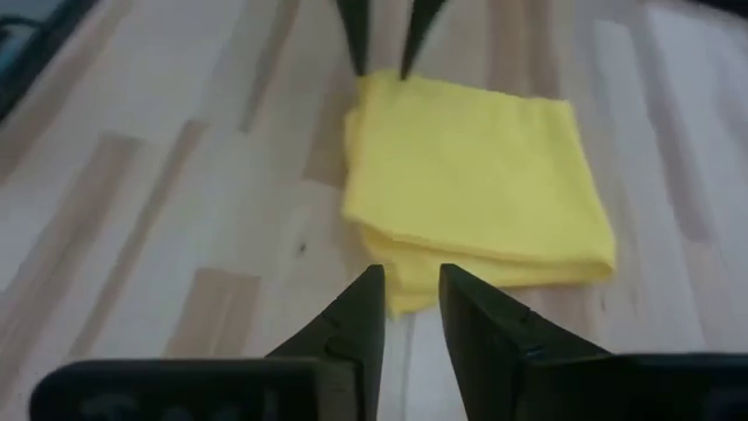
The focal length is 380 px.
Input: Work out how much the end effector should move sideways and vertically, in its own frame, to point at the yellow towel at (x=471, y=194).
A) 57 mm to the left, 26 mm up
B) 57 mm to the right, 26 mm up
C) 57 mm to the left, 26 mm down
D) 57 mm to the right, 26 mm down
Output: D
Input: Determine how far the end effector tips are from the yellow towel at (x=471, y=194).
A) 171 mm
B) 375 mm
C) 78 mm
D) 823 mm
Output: A
